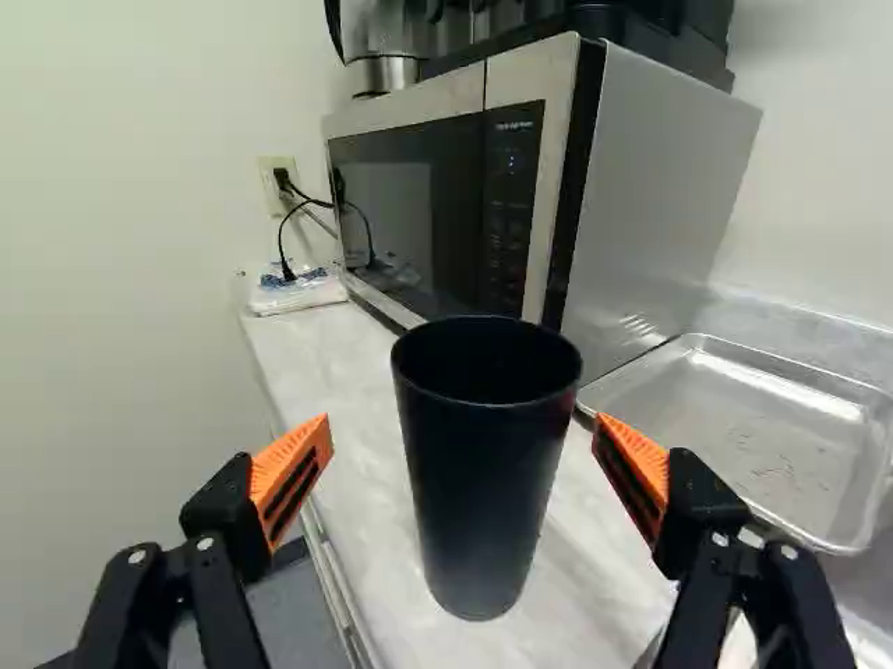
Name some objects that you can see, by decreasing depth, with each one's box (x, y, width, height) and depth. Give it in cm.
1. wall power outlet: [257, 156, 42, 63]; 69.4 cm
2. white plastic packet: [243, 265, 104, 51]; 62.9 cm
3. stainless steel coffee maker: [324, 0, 410, 98]; 45.7 cm
4. metal baking tray: [578, 333, 315, 222]; 32.9 cm
5. silver microwave oven: [322, 32, 438, 350]; 23.9 cm
6. black cup: [391, 316, 191, 304]; 12.9 cm

